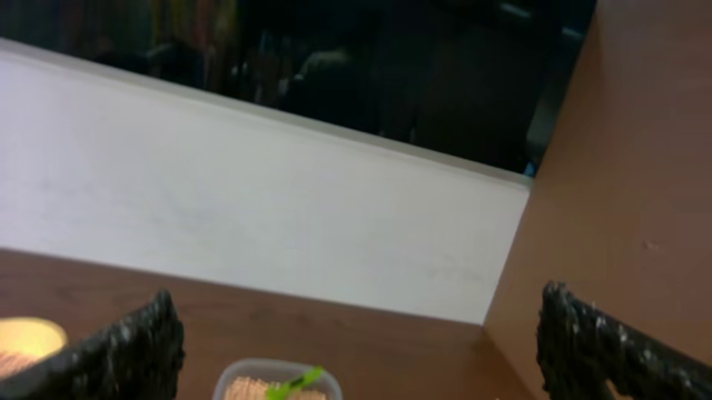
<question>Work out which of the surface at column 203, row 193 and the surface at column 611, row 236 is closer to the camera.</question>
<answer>the surface at column 611, row 236</answer>
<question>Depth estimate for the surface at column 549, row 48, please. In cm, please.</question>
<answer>75.4 cm</answer>
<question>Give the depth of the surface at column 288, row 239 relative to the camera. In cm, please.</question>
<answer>76.0 cm</answer>
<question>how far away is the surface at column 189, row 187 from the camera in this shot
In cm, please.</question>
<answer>69.9 cm</answer>
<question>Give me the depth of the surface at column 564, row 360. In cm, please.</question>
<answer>7.7 cm</answer>
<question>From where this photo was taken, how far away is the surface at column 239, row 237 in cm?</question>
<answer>74.3 cm</answer>
